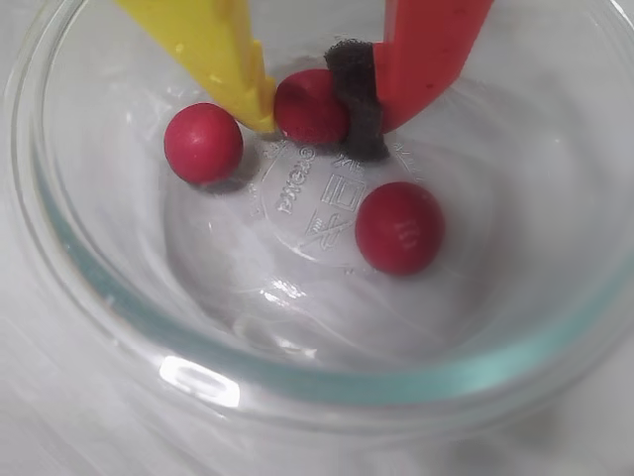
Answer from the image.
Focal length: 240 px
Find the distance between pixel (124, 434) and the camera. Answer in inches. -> 4.0 inches.
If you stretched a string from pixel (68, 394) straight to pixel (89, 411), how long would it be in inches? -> 0.5 inches.
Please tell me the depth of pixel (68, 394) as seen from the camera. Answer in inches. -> 4.2 inches.
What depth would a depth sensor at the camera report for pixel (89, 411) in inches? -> 4.1 inches.
